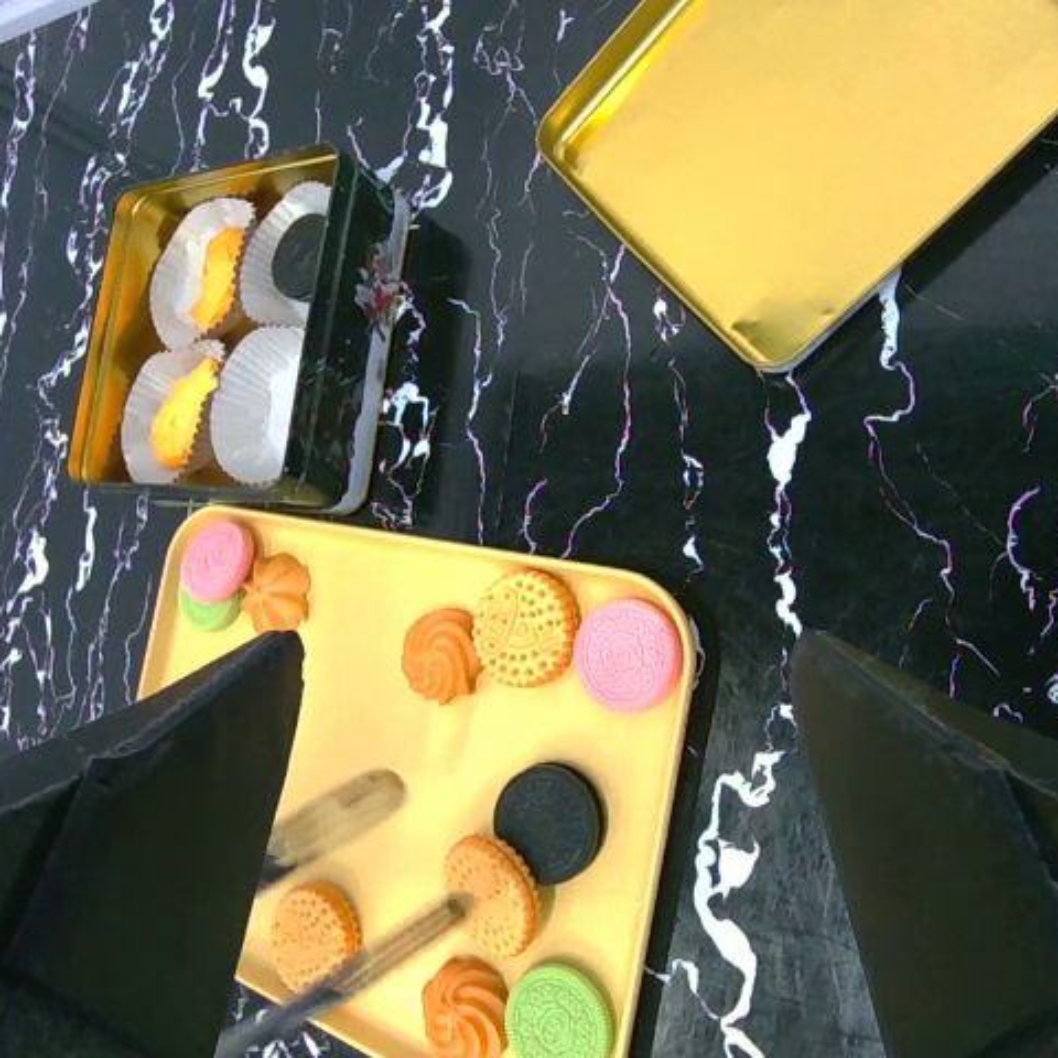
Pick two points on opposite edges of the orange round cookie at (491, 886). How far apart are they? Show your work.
True size: about 4.9 cm
Edge pixels: (470, 835), (520, 955)
Apparent size = sqrt((520 - 470)^2 + (955 - 835)^2) = 130 px
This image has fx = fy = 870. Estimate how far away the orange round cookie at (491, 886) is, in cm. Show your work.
Distance = focal length * true size / apparent size = 870 * 4.9 / 130 = 32.8 cm
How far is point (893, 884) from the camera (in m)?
0.106
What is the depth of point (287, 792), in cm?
42.1
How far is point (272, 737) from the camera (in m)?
0.133
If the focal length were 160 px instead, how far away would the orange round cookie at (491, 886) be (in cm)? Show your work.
Distance = focal length * true size / apparent size = 160 * 4.9 / 130 = 6.0 cm
